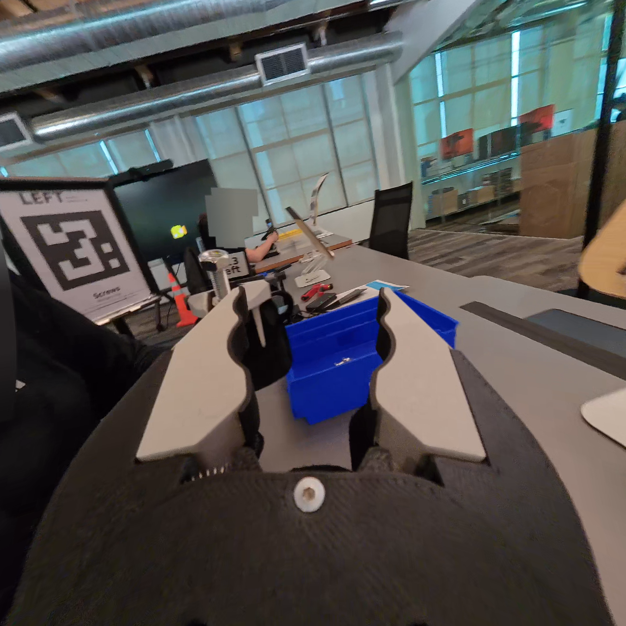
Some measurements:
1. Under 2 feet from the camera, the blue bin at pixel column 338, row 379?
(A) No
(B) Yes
B
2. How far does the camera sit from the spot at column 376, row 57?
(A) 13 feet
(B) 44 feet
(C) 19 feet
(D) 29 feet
A
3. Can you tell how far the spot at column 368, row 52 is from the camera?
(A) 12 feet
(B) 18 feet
A
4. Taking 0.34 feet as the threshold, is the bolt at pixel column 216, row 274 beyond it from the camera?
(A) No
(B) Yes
B
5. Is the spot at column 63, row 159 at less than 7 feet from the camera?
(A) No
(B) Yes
A
